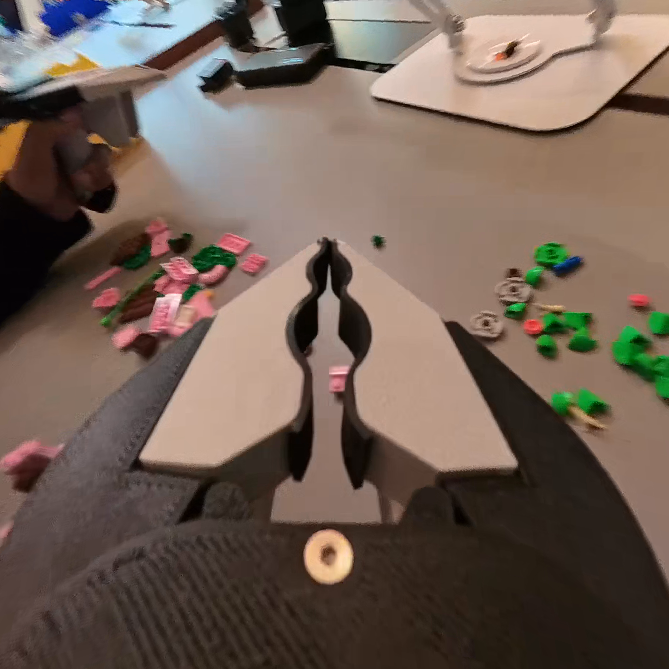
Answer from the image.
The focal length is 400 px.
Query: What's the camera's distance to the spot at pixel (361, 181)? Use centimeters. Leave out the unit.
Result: 32.0
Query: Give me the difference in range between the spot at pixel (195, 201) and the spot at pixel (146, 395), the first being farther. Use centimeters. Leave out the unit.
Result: 31.6
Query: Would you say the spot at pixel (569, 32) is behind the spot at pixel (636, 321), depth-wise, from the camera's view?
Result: Yes
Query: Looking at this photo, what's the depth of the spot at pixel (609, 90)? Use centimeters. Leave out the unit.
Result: 27.3
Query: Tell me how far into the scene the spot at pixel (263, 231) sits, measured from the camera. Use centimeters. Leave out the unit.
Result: 32.6
